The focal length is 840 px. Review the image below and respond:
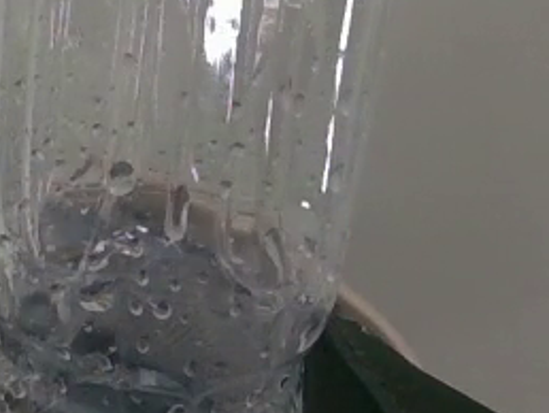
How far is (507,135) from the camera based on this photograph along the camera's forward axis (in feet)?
1.57

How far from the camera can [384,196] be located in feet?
1.72

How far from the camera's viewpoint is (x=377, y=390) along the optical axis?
0.327 ft

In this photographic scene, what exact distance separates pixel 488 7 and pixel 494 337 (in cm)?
19.8

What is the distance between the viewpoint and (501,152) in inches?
19.00

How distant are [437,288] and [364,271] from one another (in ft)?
0.15

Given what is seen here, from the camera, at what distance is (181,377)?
0.13m

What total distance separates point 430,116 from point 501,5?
0.237 feet

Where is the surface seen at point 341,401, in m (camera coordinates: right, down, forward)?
(0.008, 0.024, 0.107)

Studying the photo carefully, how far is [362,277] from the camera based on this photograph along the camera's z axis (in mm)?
554

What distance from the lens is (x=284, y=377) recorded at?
5.60 inches

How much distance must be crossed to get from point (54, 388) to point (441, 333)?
0.44 meters

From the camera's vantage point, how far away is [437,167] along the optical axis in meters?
0.50

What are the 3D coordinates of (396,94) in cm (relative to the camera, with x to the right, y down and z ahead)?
(6.9, -6.5, 49.8)

